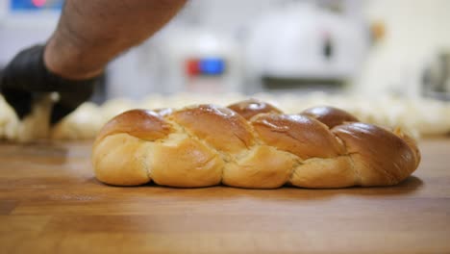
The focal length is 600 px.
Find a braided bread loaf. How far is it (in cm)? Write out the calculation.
Pixel: (251, 149)
Edge pixels: (95, 146), (418, 152)
Apparent size = √((418 - 95)² + (152 - 146)²) = 323 px
Actual size ≈ 29.0 cm
Distance = focal length × actual size / apparent size = 600 × 29.0 / 323 = 53.9 cm
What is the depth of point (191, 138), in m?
0.537
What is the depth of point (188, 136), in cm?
54.0
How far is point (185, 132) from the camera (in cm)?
54.3
